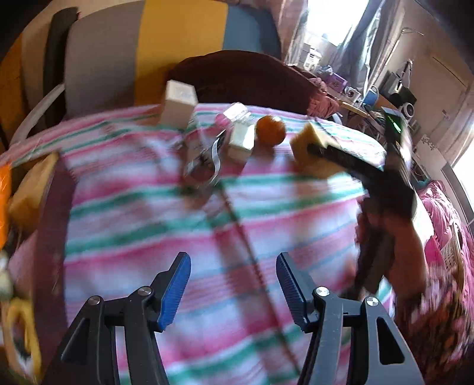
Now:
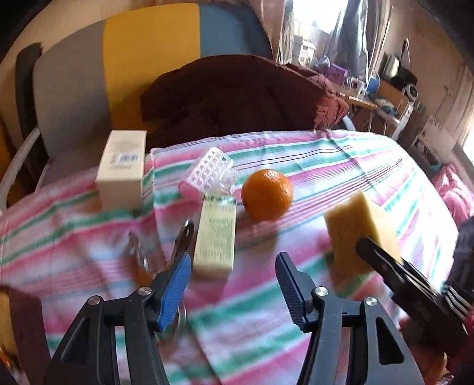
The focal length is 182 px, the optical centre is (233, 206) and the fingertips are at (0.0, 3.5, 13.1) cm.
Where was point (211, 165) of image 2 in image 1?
[235, 111]
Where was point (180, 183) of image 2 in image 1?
[215, 117]
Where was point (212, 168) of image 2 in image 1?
[237, 113]
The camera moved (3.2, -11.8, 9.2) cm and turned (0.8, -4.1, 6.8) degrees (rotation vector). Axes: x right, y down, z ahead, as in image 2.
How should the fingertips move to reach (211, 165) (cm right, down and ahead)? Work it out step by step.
In image 1: (235, 111)
Lens distortion: too large to triangulate
Estimated depth ≈ 19.6 cm
Right of the camera = (x − centre x) × depth ÷ focal length = (211 − 233) × 19.6 ÷ 182 = -2.4 cm
Down from the camera = (y − centre y) × depth ÷ focal length = (165 − 206) × 19.6 ÷ 182 = -4.4 cm
Offset = (right, down, depth) − fingertips = (-2.4, -4.4, 19.6) − (0.0, 3.5, 13.1) = (-2.4, -7.9, 6.5) cm
If I closed now, would that point be between the fingertips? no
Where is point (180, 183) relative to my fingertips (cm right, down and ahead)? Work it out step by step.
In image 1: (215, 117)
Lens distortion: too large to triangulate
Estimated depth ≈ 17.9 cm
Right of the camera ≈ -5.4 cm
Down from the camera ≈ -2.4 cm
Offset = (right, down, depth) − fingertips = (-5.4, -2.4, 17.9) − (0.0, 3.5, 13.1) = (-5.4, -5.9, 4.8) cm
If I closed now, would that point be between the fingertips? no
